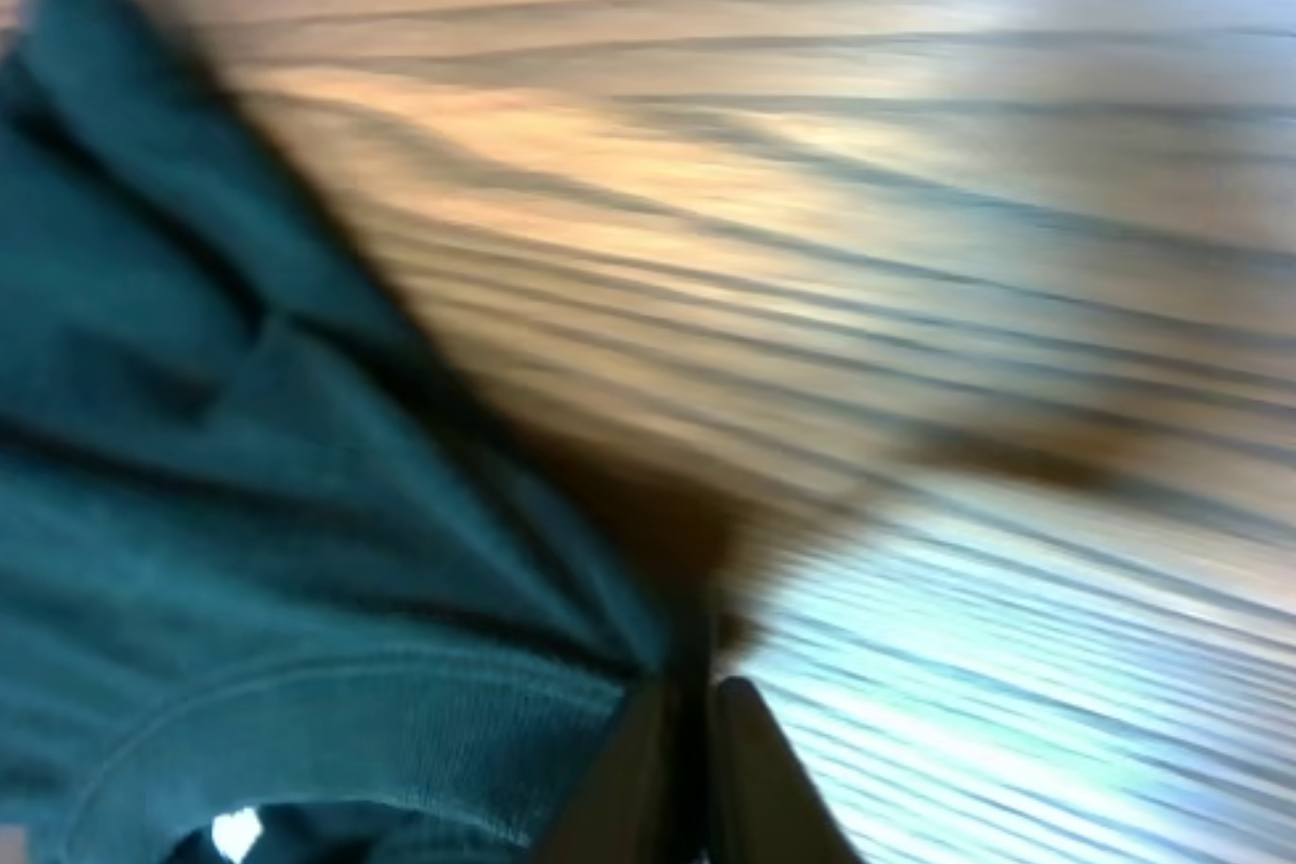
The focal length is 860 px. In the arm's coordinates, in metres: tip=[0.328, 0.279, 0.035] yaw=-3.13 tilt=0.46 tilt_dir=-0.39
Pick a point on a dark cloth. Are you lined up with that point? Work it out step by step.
Dark cloth: pixel (282, 587)
Going straight down, the gripper lands at: (802, 573)
Gap right in the picture ≈ -0.079 m
Gap up in the picture ≈ -0.006 m
Picture right, in the arm's axes = (cos(yaw), sin(yaw)) = (cos(-3.13), sin(-3.13)) = (-1.000, -0.012)
Picture up, in the arm's axes = (-sin(yaw), cos(yaw)) = (0.012, -1.000)
Move = gap right × picture right + gap up × picture up = -0.079 × (-1.000, -0.012) + (-0.006) × (0.012, -1.000) = (0.079, 0.007) m
Target = tip + move = (0.328, 0.279) + (0.079, 0.007) = (0.407, 0.286) m
Distance to move = √(0.079² + 0.007²) = 0.079 m
Lined up (within 0.02 m)? 0.079 ≥ 0.02, so no
